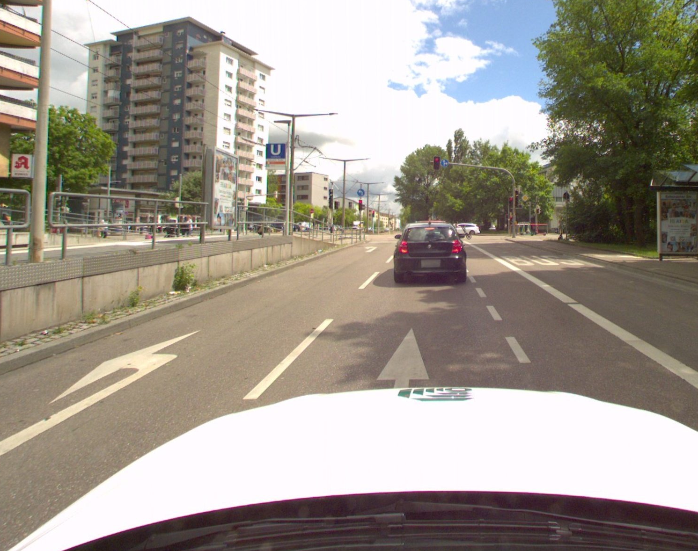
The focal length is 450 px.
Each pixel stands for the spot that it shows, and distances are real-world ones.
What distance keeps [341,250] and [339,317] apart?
15317 mm

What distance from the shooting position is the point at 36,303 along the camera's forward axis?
21.3ft

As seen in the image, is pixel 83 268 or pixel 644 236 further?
pixel 644 236

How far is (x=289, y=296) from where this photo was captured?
9315 millimetres

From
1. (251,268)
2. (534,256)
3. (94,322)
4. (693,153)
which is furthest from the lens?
(693,153)

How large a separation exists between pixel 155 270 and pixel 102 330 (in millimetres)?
2358

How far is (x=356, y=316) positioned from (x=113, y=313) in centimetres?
353

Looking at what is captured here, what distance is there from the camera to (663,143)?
1620cm

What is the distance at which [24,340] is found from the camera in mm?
6149

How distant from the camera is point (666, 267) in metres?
10.8

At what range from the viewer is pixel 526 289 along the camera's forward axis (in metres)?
9.03

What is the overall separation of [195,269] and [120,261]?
211cm

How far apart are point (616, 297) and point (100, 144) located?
44043 mm

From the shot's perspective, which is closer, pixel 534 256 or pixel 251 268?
pixel 251 268

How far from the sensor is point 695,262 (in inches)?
476

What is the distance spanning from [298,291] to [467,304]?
383 cm

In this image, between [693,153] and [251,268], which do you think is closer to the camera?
[251,268]

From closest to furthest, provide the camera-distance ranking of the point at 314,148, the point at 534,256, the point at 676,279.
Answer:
the point at 676,279 < the point at 534,256 < the point at 314,148

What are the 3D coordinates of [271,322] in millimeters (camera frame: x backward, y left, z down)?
(-7168, 1070, 647)

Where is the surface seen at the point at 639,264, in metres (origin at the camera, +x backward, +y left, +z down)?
(-11.75, -8.26, -0.25)

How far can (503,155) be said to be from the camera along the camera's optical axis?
2372 inches

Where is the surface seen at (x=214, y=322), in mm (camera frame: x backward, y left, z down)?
(-7325, 1900, 646)

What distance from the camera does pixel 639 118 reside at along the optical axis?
1759 centimetres
